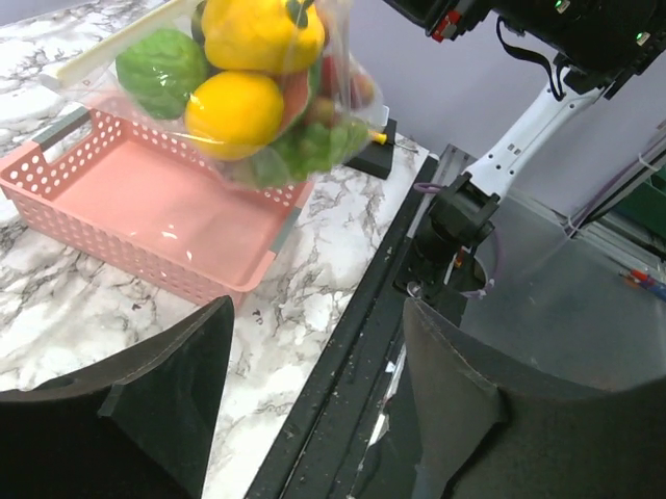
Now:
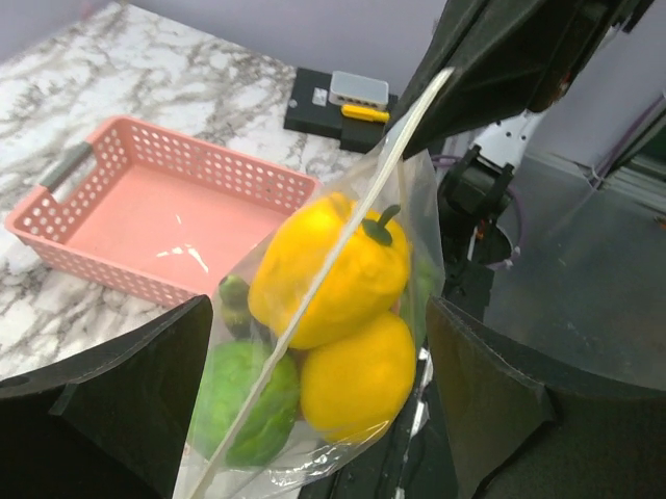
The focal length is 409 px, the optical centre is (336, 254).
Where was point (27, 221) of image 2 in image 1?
[14, 175]
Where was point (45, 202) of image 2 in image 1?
[35, 158]
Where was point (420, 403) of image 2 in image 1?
[382, 415]
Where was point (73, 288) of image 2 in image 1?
[47, 251]
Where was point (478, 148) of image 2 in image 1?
[468, 174]
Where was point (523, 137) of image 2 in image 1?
[512, 172]
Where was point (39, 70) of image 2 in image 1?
[48, 36]
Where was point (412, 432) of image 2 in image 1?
[370, 442]
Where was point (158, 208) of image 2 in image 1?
[148, 187]
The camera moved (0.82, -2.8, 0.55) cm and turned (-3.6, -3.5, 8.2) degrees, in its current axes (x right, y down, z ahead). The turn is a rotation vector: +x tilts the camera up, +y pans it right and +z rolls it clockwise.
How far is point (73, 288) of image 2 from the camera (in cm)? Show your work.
Same point in image 1: (47, 251)
Lens distortion: small
Corrected for the turn = (47, 251) rotated by (3.6, 3.5, -8.2) degrees = (84, 264)
Disparity in y = 264 - 288 = -24 px
Pixels from centre = 264 - 254 = 10 px
Depth = (focal length * move down - pixels from centre * move ahead) / disparity = (409 * (-2.8) - 10 * 0.55) / (-24) = (-1145.2 - 5.5) / (-24) = -1150.7 / (-24) = 47.9 cm
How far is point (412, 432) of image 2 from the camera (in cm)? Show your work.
Same point in image 1: (370, 442)
Lens distortion: small
Corrected for the turn = (370, 442) rotated by (3.6, 3.5, -8.2) degrees = (418, 405)
Disparity in y = 405 - 432 = -27 px
Pixels from centre = 405 - 254 = 151 px
Depth = (focal length * move down - pixels from centre * move ahead) / disparity = (409 * (-2.8) - 151 * 0.55) / (-27) = (-1145.2 - 83.05) / (-27) = -1228.25 / (-27) = 45.5 cm
